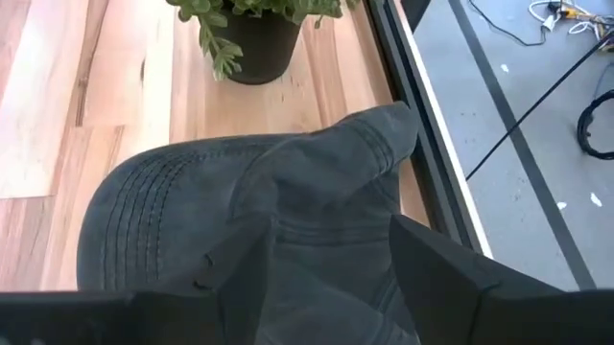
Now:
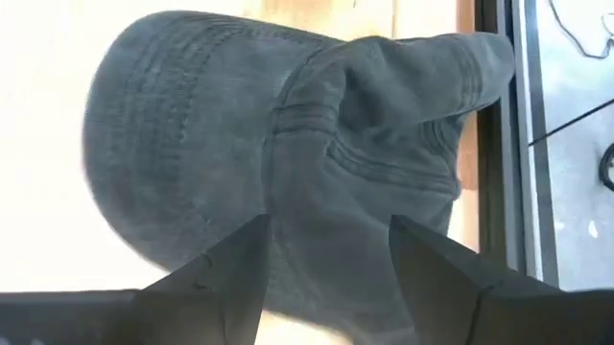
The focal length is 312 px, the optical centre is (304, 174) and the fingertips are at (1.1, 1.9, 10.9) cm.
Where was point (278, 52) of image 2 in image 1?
[222, 169]
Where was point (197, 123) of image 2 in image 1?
[169, 250]
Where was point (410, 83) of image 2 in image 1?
[332, 167]
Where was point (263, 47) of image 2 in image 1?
[209, 169]
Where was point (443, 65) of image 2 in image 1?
[353, 145]
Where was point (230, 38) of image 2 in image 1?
[183, 170]
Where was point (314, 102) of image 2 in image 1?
[253, 211]
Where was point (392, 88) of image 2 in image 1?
[316, 177]
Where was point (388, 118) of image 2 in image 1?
[322, 198]
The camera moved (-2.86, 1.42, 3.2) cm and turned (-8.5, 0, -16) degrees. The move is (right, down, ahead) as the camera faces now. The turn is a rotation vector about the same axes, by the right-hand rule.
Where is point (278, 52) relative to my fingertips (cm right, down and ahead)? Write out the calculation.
Match in image 1: (222, 169)
Lens distortion: small
With the camera's turn undone = (222, 169) rotated by (8.5, 0, 16) degrees = (232, 100)
Disparity in y = 100 - 52 = 48 px
Pixels from centre = 100 - 174 = -74 px
Depth = (focal length * move down - pixels from centre * move ahead) / disparity = (312 * 1.42 - (-74) * 3.2) / 48 = (443.04 - (-236.8)) / 48 = 679.84 / 48 = 14.2 cm
Right of the camera = (x - centre x) * depth / focal length = (278 - 304) * 14.2 / 312 = -1.2 cm
Down from the camera = (y - centre y) * depth / focal length = (52 - 174) * 14.2 / 312 = -5.6 cm
Offset = (right, down, depth) - fingertips = (-1.2, -5.6, 14.2) - (1.1, 1.9, 10.9) = (-2.3, -7.5, 3.3) cm
Would the fingertips close on that exact spot? no
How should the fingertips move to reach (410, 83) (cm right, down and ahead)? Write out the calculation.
Match in image 1: (332, 167)
Lens distortion: small
With the camera's turn undone = (332, 167) rotated by (8.5, 0, 16) degrees = (340, 129)
Disparity in x = 340 - 410 = -70 px
Pixels from centre = 340 - 304 = 36 px
Depth = (focal length * move right - pixels from centre * move ahead) / disparity = (312 * (-2.86) - 36 * 3.2) / (-70) = (-892.32 - 115.2) / (-70) = -1007.52 / (-70) = 14.4 cm
Right of the camera = (x - centre x) * depth / focal length = (410 - 304) * 14.4 / 312 = 4.9 cm
Down from the camera = (y - centre y) * depth / focal length = (83 - 174) * 14.4 / 312 = -4.2 cm
Offset = (right, down, depth) - fingertips = (4.9, -4.2, 14.4) - (1.1, 1.9, 10.9) = (3.8, -6.1, 3.5) cm
Would the fingertips close on that exact spot? no
